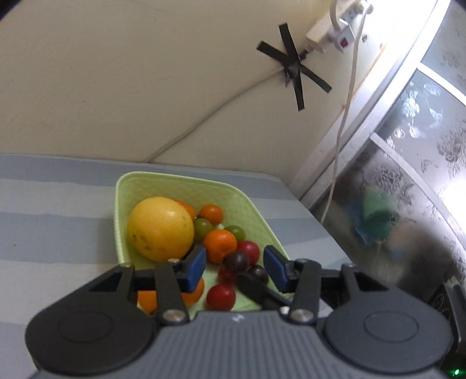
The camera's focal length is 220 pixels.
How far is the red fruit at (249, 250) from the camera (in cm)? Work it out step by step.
True size ≈ 2.8 cm
Endpoints: (241, 241), (258, 259)
Apparent size = √((258 − 241)² + (259 − 241)²) = 25 px
Distance from the camera = focal length × true size / apparent size = 220 × 2.8 / 25 = 24.6 cm
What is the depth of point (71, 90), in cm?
18.8
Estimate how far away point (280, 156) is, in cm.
52.1
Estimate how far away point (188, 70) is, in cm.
26.1
